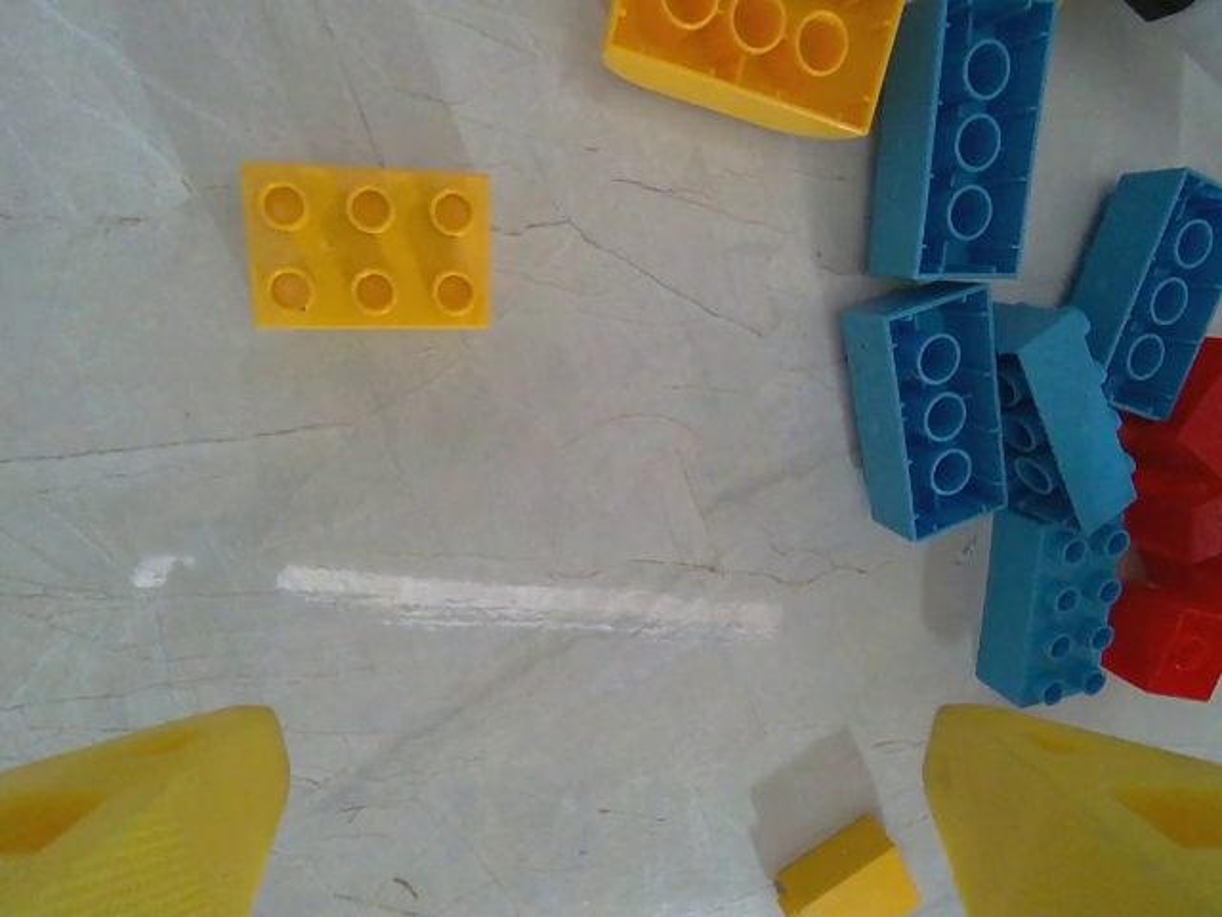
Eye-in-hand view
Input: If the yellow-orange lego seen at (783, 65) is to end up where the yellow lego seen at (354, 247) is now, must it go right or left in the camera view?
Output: left
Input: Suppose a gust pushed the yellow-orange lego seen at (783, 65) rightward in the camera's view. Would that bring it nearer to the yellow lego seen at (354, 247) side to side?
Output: no
